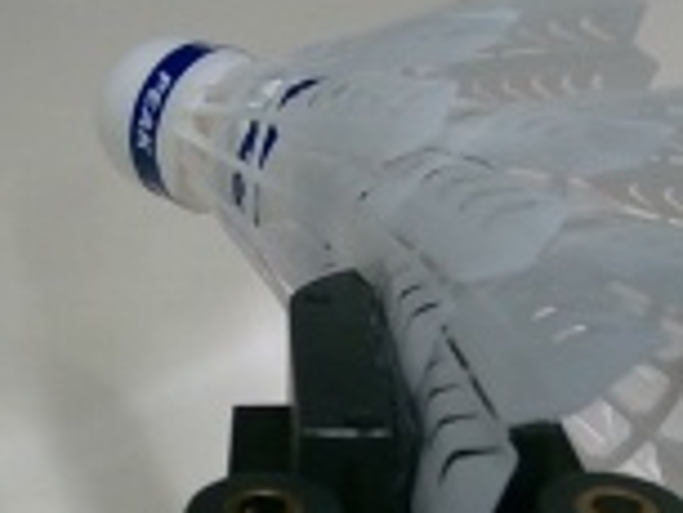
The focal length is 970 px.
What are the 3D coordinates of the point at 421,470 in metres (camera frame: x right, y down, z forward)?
(0.007, 0.019, 0.086)

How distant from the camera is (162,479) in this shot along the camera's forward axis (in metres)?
0.26

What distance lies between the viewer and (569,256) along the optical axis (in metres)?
0.12

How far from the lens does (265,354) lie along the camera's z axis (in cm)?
28.1

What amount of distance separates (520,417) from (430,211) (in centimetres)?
3.9

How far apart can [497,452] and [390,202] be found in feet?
0.16

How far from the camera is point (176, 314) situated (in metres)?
0.27

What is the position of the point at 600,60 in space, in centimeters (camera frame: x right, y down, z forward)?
(4.5, -3.4, 17.2)

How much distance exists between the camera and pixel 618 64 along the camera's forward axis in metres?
0.17

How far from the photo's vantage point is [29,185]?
0.727ft

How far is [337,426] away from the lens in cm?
8.1

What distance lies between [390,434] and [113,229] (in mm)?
174

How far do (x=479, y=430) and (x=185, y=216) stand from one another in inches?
6.99

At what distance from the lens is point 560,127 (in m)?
0.15

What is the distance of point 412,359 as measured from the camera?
9.5 centimetres

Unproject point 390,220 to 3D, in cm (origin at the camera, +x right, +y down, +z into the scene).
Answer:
(0.6, -0.4, 12.2)
